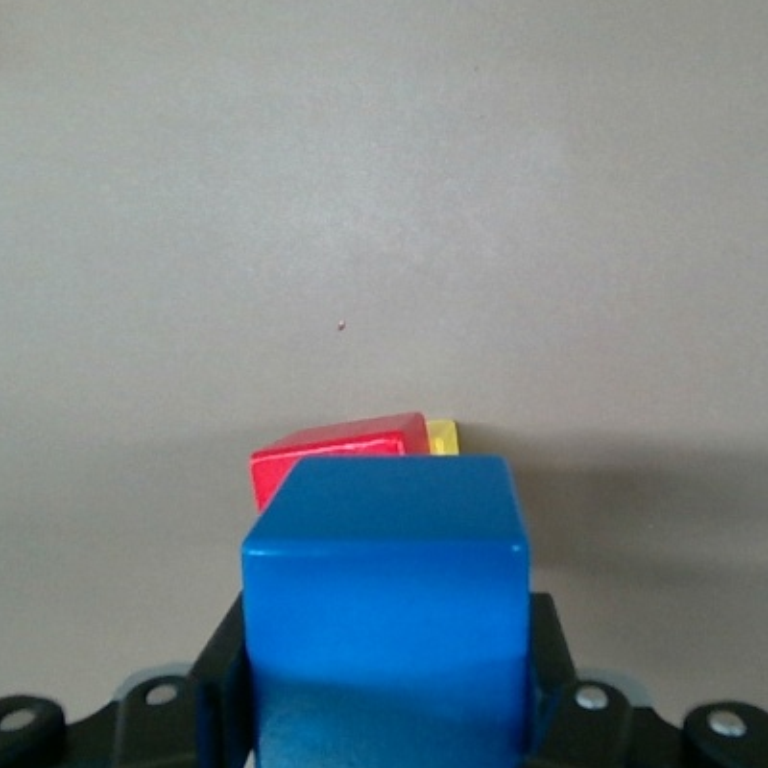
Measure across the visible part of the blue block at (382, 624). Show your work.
True span ≈ 4.8 cm
Endpoints: (246, 624), (528, 624)
Apparent span = 528 − 246 = 282 px
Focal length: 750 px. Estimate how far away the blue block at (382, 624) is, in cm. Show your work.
Distance from the camera = focal length × true span ÷ apparent span = 750 × 4.8 ÷ 282 = 12.8 cm
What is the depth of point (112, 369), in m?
0.332
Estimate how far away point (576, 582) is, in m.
0.318
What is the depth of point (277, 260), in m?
0.321
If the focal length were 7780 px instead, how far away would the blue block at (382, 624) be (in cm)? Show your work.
Distance from the camera = focal length × true span ÷ apparent span = 7780 × 4.8 ÷ 282 = 132.4 cm
